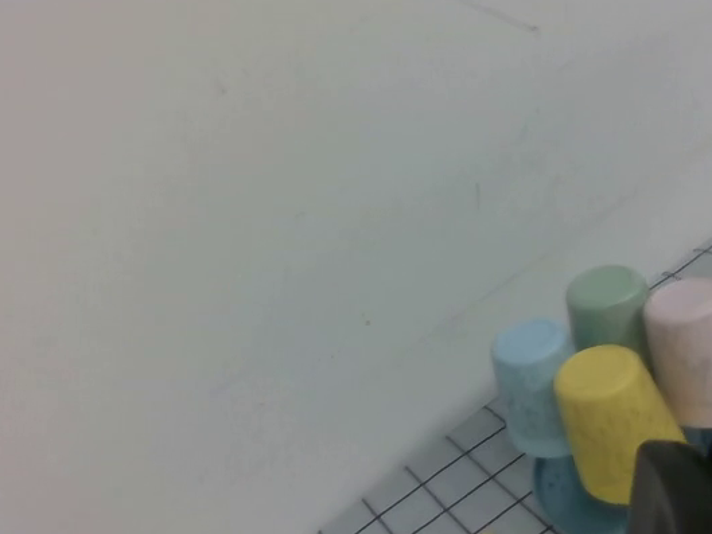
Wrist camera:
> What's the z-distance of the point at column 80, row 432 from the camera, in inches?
It's roughly 25.0 in from the lens.
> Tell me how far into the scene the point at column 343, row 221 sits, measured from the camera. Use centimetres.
It's 69.1 cm away.
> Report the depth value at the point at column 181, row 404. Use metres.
Somewhere near 0.668 m.
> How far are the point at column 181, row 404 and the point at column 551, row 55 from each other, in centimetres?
Roughly 44.7 cm.
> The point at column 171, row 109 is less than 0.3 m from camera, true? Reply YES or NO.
NO
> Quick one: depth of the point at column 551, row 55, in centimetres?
Close to 74.6 cm.
